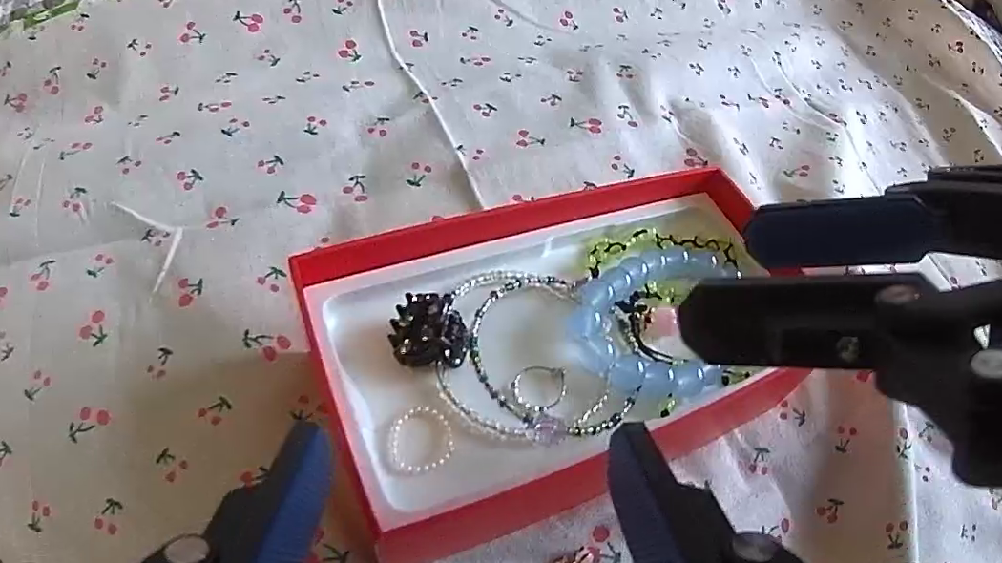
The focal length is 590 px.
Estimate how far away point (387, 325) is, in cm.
18.6
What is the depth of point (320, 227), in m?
0.252
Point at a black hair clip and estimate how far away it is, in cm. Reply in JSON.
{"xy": [429, 335], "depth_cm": 17.4}
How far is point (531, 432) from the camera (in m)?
0.171
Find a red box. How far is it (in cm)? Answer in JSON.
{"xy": [445, 532], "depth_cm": 15.0}
